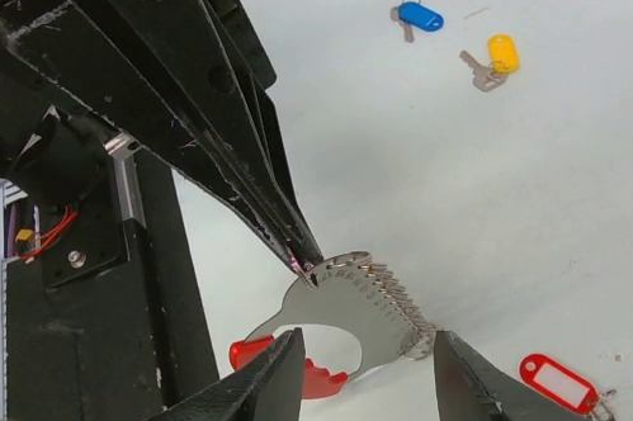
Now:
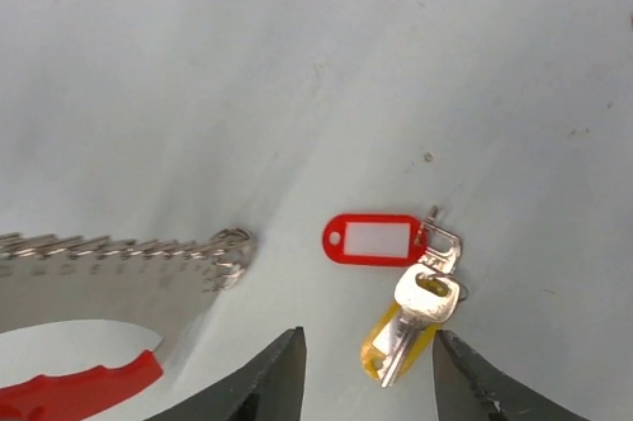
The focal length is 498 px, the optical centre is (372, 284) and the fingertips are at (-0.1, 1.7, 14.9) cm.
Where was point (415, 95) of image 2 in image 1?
[628, 317]
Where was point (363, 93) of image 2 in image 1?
[594, 294]
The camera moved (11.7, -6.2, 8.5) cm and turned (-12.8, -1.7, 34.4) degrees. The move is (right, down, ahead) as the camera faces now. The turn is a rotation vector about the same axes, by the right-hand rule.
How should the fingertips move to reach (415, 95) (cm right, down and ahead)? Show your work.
Same point in image 1: (628, 317)
Lens distortion: small
With the camera's turn undone = (628, 317) rotated by (12.8, 1.7, -34.4) degrees = (597, 46)
Disparity in x = 597 - 415 = 182 px
Pixels from centre = 597 - 372 = 225 px
Depth = (focal length * move right - pixels from centre * move ahead) / disparity = (498 * 11.7 - 225 * 8.5) / 182 = (5826.6 - 1912.5) / 182 = 3914.1 / 182 = 21.5 cm
Right of the camera = (x - centre x) * depth / focal length = (415 - 372) * 21.5 / 498 = 1.9 cm
Down from the camera = (y - centre y) * depth / focal length = (95 - 284) * 21.5 / 498 = -8.2 cm
From the fingertips = (right, down, depth) - fingertips = (1.9, -8.2, 21.5) - (-0.1, 1.7, 14.9) = (2.0, -9.9, 6.6) cm
Would the fingertips close on that exact spot? no
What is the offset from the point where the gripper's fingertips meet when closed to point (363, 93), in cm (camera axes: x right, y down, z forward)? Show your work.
Same point in image 1: (594, 294)
Lens distortion: small
With the camera's turn undone = (594, 294) rotated by (12.8, 1.7, -34.4) degrees = (554, 46)
Disparity in x = 554 - 363 = 191 px
Pixels from centre = 554 - 372 = 182 px
Depth = (focal length * move right - pixels from centre * move ahead) / disparity = (498 * 11.7 - 182 * 8.5) / 191 = (5826.6 - 1547) / 191 = 4279.6 / 191 = 22.4 cm
Right of the camera = (x - centre x) * depth / focal length = (363 - 372) * 22.4 / 498 = -0.4 cm
Down from the camera = (y - centre y) * depth / focal length = (93 - 284) * 22.4 / 498 = -8.6 cm
From the fingertips = (right, down, depth) - fingertips = (-0.4, -8.6, 22.4) - (-0.1, 1.7, 14.9) = (-0.3, -10.3, 7.5) cm
Would the fingertips close on that exact spot? no
